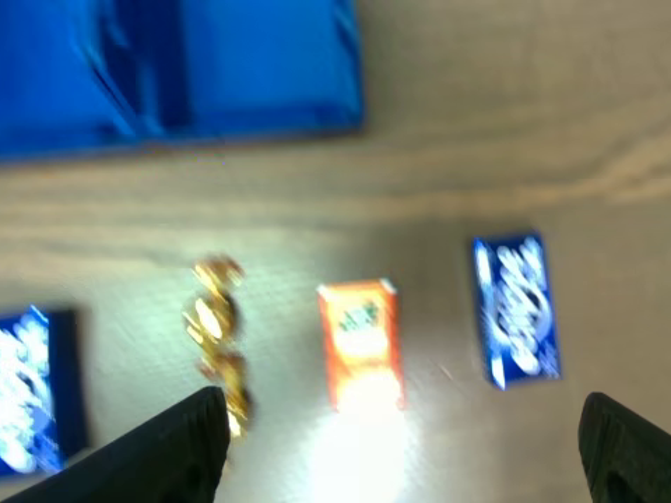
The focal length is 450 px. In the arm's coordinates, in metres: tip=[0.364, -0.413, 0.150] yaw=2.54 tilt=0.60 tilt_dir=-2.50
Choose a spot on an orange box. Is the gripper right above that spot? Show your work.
Orange box: pixel (358, 308)
Going straight down, the gripper lands at: (353, 346)
Offset right in the image ≈ 0.002 m
Offset up in the image ≈ 0.020 m
Image right, in the arm's axes = (cos(yaw), sin(yaw)) = (cos(2.54), sin(2.54)) = (-0.824, 0.566)
Image up, in the arm's axes = (-sin(yaw), cos(yaw)) = (-0.566, -0.824)
Move = offset right * image right + offset up * image up = 0.002 * (-0.824, 0.566) + 0.020 * (-0.566, -0.824) = (-0.013, -0.015) m
Goal = tip + move = (0.364, -0.413) + (-0.013, -0.015) = (0.351, -0.428) m
Distance to move = sqrt((-0.013)^2 + (-0.015)^2) = 0.01985 m
Lined up (within 0.02 m)? 0.01985 < 0.02, so yes
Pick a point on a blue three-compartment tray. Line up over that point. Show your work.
Blue three-compartment tray: pixel (190, 53)
Going straight down, the gripper lands at: (353, 346)
Offset right in the image ≈ -0.092 m
Offset up in the image ≈ 0.154 m
Image right, in the arm's axes = (cos(yaw), sin(yaw)) = (cos(2.54), sin(2.54)) = (-0.824, 0.566)
Image up, in the arm's axes = (-sin(yaw), cos(yaw)) = (-0.566, -0.824)
Move = offset right * image right + offset up * image up = -0.092 * (-0.824, 0.566) + 0.154 * (-0.566, -0.824) = (-0.011, -0.179) m
Goal = tip + move = (0.364, -0.413) + (-0.011, -0.179) = (0.353, -0.592) m
Distance to move = sqrt((-0.011)^2 + (-0.179)^2) = 0.179 m
Lined up before the move (within 0.02 m)? 0.179 >= 0.02, so no
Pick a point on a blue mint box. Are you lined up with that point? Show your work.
Blue mint box: pixel (517, 315)
Going straight down, the gripper lands at: (353, 346)
Offset right in the image ≈ 0.083 m
Offset up in the image ≈ 0.018 m
Image right, in the arm's axes = (cos(yaw), sin(yaw)) = (cos(2.54), sin(2.54)) = (-0.824, 0.566)
Image up, in the arm's axes = (-sin(yaw), cos(yaw)) = (-0.566, -0.824)
Move = offset right * image right + offset up * image up = 0.083 * (-0.824, 0.566) + 0.018 * (-0.566, -0.824) = (-0.079, 0.032) m
Goal = tip + move = (0.364, -0.413) + (-0.079, 0.032) = (0.285, -0.381) m
Distance to move = sqrt((-0.079)^2 + 0.032^2) = 0.085 m
Lined up (within 0.02 m)? 0.085 >= 0.02, so no
